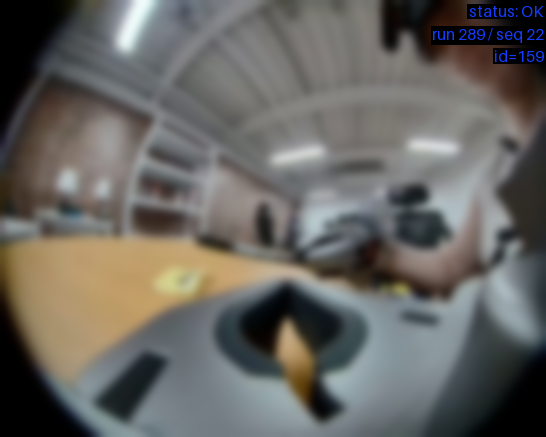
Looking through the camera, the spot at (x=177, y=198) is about 1.30 meters away.
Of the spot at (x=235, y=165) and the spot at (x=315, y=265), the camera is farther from the spot at (x=235, y=165).
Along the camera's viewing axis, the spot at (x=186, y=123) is 1.68 meters out.
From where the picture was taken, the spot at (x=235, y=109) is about 1.93 meters away.
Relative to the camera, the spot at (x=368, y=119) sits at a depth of 1.93 meters.
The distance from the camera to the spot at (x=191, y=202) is 1.53 meters.
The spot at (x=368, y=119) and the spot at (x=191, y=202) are 3.41 meters apart.
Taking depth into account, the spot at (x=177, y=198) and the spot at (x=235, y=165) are 1.81 meters apart.
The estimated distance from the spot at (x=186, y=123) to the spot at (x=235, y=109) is 0.91 meters.
